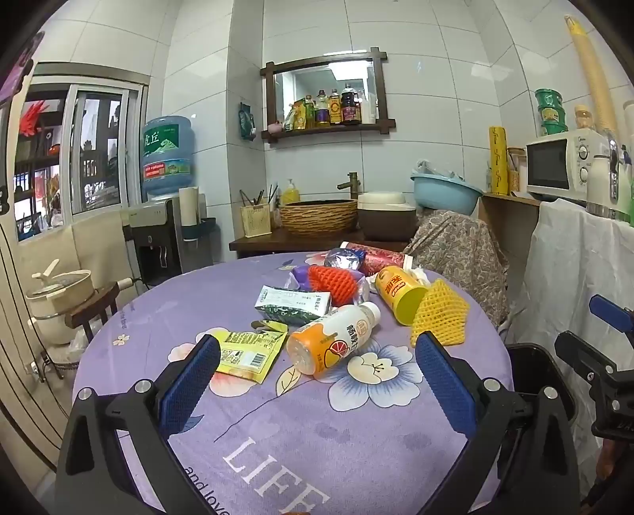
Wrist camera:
the surface at column 279, row 88 camera range: 121.5 cm
z offset the surface at column 162, row 218 from the surface at column 176, row 287: 33.6 cm
the surface at column 455, row 227 distance from viewpoint: 82.0 cm
the surface at column 258, row 192 range from camera: 132.3 cm
lens-to-surface at column 444, row 390 distance: 7.6 cm
the surface at column 229, row 348 depth estimate: 32.4 cm
the surface at column 162, row 218–the surface at column 455, row 227 distance: 119.2 cm
